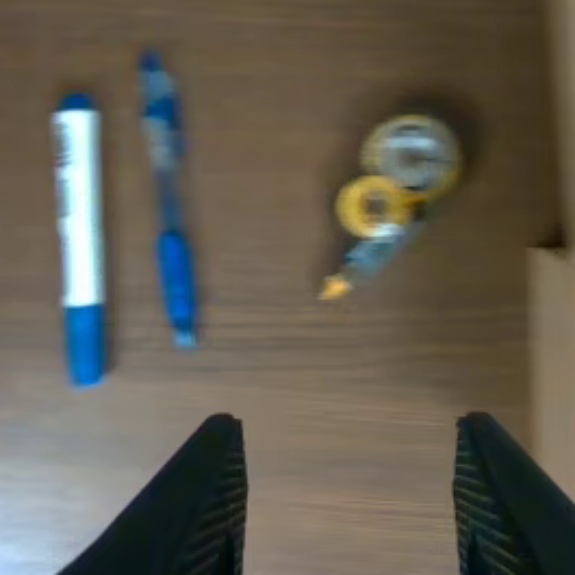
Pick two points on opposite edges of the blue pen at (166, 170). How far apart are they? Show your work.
True span ≈ 14.3 cm
Edges: (154, 52), (185, 346)
Span in pixels = √((185 - 154)² + (346 - 52)²) = 296 px
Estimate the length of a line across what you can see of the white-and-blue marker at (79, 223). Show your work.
True span ≈ 13.8 cm
Edges: (74, 94), (86, 384)
Span in pixels = √((86 - 74)² + (384 - 94)²) = 290 px
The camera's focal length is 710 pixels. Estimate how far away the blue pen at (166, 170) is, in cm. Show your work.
Distance = focal length · true span / span in pixels = 710 · 14.3 / 296 = 34.3 cm
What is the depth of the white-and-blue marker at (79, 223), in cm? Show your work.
Distance = focal length · true span / span in pixels = 710 · 13.8 / 290 = 33.8 cm
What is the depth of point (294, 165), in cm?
33.7
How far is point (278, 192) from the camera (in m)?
0.338
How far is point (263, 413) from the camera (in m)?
0.339
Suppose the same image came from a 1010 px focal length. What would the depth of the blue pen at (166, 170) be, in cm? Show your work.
Distance = focal length · true span / span in pixels = 1010 · 14.3 / 296 = 48.8 cm
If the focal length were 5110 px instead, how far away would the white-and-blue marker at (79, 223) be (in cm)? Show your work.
Distance = focal length · true span / span in pixels = 5110 · 13.8 / 290 = 243.2 cm
